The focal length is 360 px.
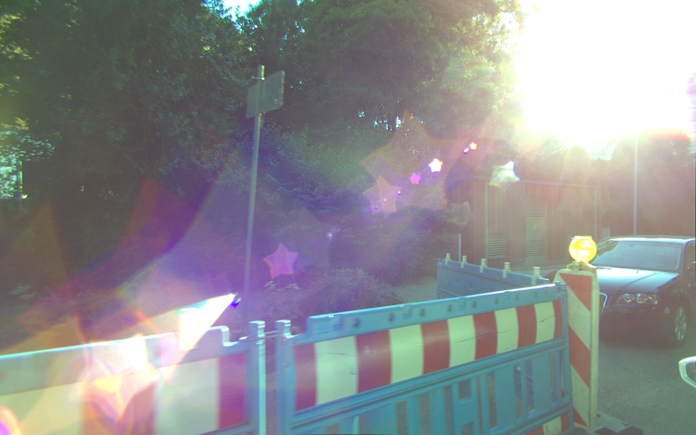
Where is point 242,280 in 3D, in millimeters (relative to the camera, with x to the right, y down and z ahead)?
(-2320, 1235, 7629)

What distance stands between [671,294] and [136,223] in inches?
348

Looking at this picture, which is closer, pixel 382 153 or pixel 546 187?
pixel 382 153

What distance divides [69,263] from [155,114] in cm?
323

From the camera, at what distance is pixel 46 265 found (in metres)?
6.42

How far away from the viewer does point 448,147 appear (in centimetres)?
2104

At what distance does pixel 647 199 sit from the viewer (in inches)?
682

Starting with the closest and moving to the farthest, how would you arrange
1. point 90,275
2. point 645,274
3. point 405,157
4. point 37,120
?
point 645,274, point 37,120, point 90,275, point 405,157

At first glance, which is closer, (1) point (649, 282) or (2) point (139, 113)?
(1) point (649, 282)

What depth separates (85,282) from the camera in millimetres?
6571

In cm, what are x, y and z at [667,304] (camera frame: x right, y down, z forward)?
(414, 106, 467)

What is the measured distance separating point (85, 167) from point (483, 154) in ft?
40.7

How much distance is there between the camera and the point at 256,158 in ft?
30.4

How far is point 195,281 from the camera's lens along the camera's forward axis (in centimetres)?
732

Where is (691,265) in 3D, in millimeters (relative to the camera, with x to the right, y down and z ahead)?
(4870, 621, 5105)

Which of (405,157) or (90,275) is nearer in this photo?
(90,275)

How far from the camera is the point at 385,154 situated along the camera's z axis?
1050 cm

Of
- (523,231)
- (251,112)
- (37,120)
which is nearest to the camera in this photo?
(251,112)

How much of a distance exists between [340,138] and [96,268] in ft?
23.7

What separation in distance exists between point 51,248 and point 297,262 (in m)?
4.59

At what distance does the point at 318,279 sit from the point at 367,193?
2.52 m

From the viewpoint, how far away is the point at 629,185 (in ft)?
50.1

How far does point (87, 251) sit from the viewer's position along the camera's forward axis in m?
6.88
